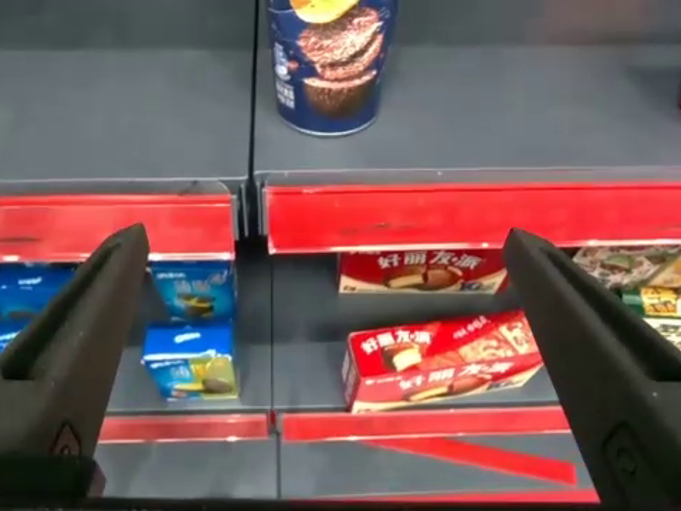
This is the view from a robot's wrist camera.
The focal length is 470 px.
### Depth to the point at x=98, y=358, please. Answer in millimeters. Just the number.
88

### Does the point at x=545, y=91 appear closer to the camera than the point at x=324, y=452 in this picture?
yes

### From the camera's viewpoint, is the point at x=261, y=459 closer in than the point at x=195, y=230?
no

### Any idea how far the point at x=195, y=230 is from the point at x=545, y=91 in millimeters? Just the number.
245

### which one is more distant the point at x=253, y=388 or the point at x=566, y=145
point at x=253, y=388

